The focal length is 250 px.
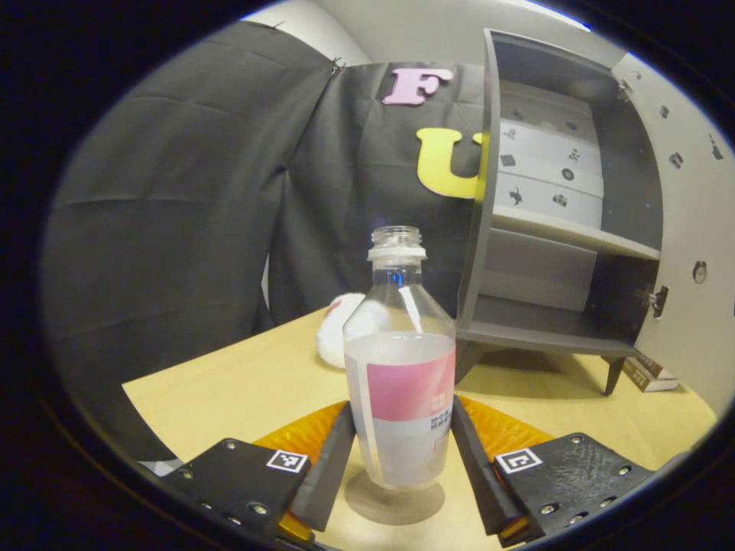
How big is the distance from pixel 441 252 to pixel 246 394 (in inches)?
29.32

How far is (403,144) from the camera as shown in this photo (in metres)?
0.832

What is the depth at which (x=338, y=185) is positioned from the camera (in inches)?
36.75

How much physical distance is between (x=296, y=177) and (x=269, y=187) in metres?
0.136

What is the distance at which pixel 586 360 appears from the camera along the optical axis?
1.352ft

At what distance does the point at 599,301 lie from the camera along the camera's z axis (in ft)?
1.313

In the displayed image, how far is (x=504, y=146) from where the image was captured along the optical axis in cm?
53.0

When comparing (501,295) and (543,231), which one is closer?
(543,231)

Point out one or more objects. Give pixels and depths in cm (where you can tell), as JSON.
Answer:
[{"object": "coaster", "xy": [394, 499]}, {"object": "bottle", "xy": [400, 387], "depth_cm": 9.7}, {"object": "cabinet", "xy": [557, 229], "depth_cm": 28.8}]

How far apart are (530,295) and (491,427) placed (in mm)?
560

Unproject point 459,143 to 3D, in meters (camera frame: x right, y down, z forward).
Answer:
(0.326, -0.570, 0.748)

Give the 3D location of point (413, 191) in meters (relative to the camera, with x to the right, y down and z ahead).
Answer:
(0.158, -0.347, 0.830)

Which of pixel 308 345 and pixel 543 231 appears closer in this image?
pixel 543 231

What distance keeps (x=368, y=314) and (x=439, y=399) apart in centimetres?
5.9

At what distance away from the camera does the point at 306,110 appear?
92.4cm

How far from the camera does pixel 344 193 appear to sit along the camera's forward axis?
0.934 meters

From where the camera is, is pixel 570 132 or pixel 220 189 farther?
pixel 220 189

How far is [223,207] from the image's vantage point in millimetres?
763
